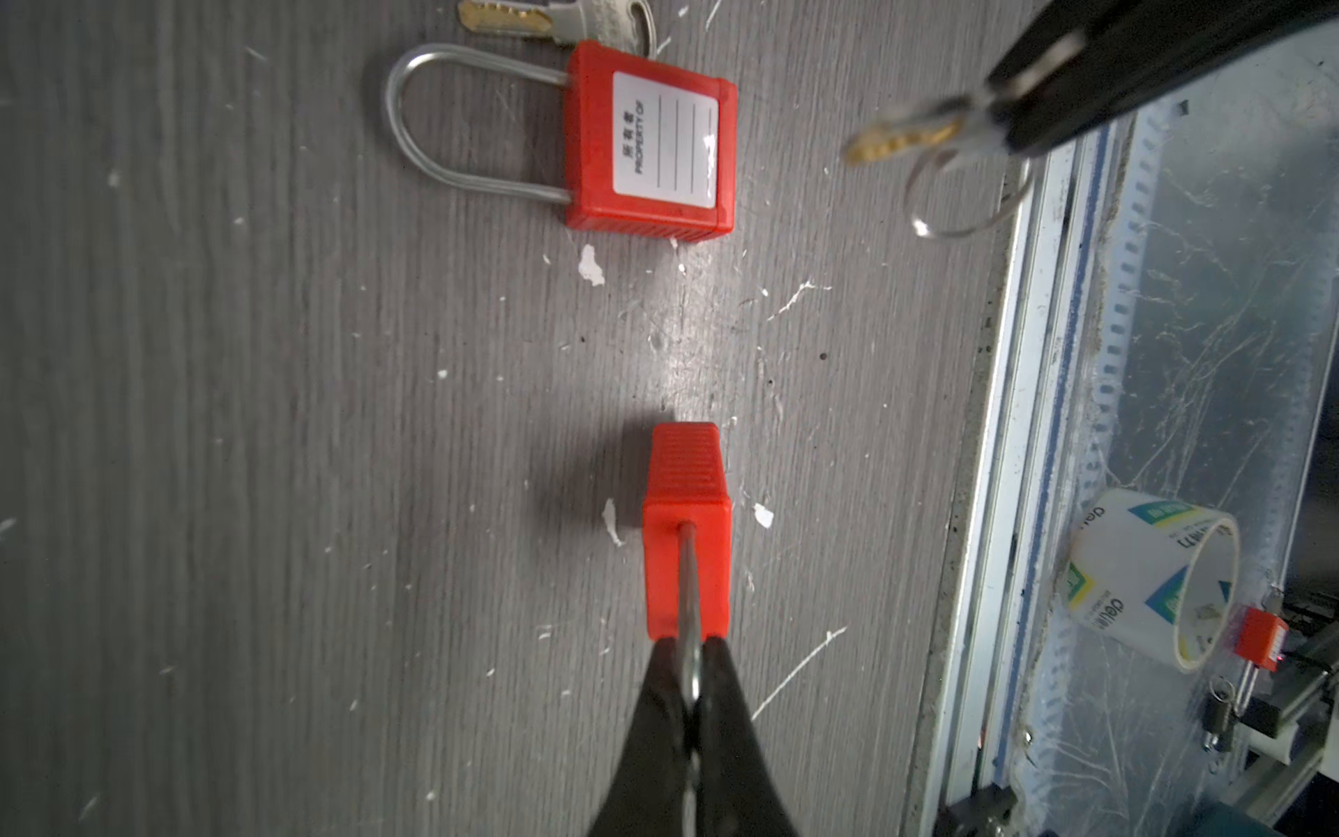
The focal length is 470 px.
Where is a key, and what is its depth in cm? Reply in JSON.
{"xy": [616, 33], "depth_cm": 13.4}
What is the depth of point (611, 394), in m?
0.146
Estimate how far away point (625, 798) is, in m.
0.058
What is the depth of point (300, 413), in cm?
11.2
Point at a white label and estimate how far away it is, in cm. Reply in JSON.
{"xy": [667, 120], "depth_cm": 12.3}
